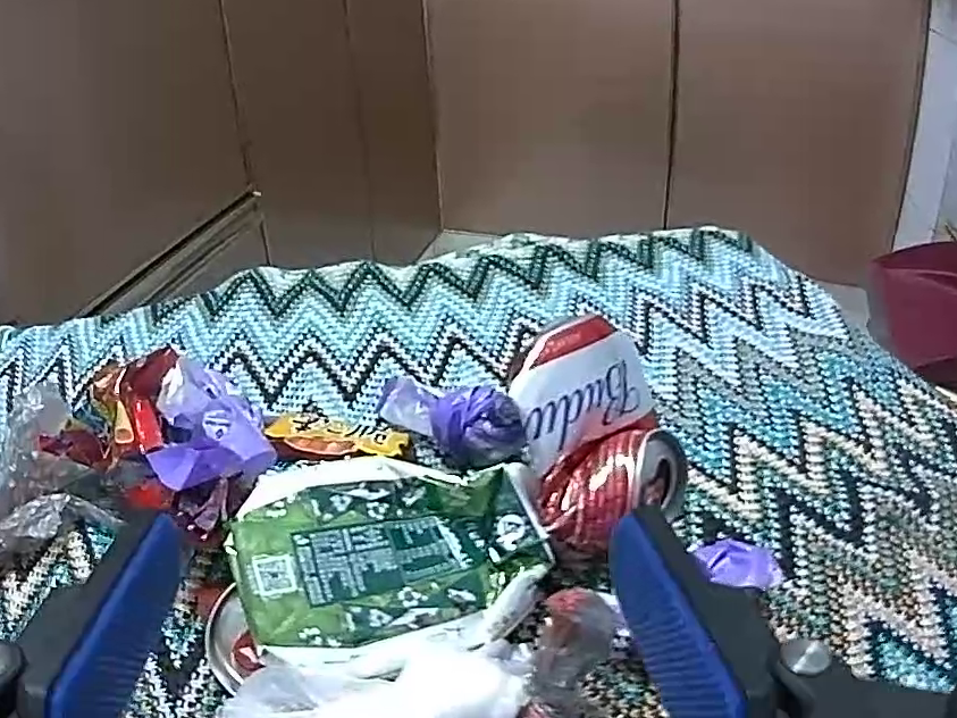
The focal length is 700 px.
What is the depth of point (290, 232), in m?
0.870
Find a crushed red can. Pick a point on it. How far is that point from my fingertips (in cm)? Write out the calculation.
Where the fingertips would meet: pixel (397, 511), depth ≈ 13.1 cm
Crushed red can: pixel (579, 386), depth ≈ 25.7 cm
Forward = object depth - fingertip depth = 25.7 - 13.1 = 12.6 cm
Right of the fingertips ≈ 6.9 cm
Down from the fingertips ≈ -1.3 cm
Total distance = √(forward² + right² + down²) = √(12.6² + 6.9² + (-1.3)²) = 14.4 cm
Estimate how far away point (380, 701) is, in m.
0.186
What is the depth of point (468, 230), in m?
1.384
